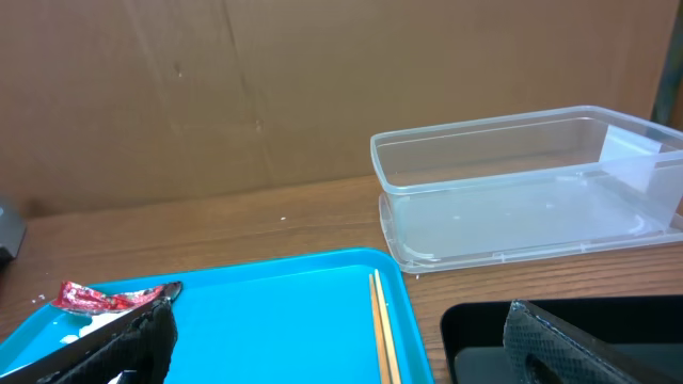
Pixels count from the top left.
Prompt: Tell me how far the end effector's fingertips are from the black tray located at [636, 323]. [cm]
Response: 28.3 cm.

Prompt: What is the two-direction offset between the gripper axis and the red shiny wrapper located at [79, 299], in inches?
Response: Left 11.0 in, down 7.4 in.

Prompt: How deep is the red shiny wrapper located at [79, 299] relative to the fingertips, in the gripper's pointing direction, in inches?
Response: 8.4 in.

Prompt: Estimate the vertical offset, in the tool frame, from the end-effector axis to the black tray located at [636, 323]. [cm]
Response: Down 12.6 cm.

